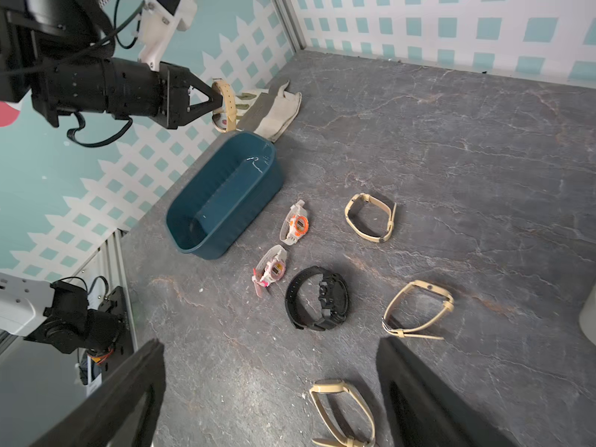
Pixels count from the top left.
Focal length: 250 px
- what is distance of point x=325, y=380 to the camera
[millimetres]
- 289 millimetres
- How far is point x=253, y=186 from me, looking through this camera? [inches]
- 16.5 inches
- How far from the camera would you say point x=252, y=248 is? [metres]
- 0.439 metres
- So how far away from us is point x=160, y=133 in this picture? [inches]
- 24.5 inches
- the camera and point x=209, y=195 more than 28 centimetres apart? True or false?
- true
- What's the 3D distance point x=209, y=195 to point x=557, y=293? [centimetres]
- 53.4 centimetres
